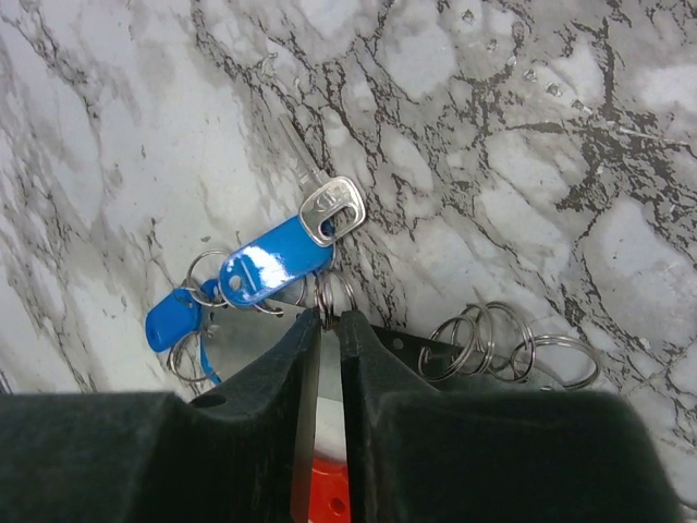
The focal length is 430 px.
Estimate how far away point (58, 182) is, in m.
0.243
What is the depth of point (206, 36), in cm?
17.5
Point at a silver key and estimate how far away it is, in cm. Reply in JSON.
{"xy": [328, 195], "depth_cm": 15.5}
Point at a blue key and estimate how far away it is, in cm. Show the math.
Location: (284, 255)
Opposite edges: (258, 237), (287, 285)
Span in pixels = √((287 − 258)² + (285 − 237)²) = 56 px
Real span ≈ 2.1 cm
Distance = focal length × real span ÷ span in pixels = 430 × 2.1 ÷ 56 = 16.1 cm
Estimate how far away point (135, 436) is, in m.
0.032
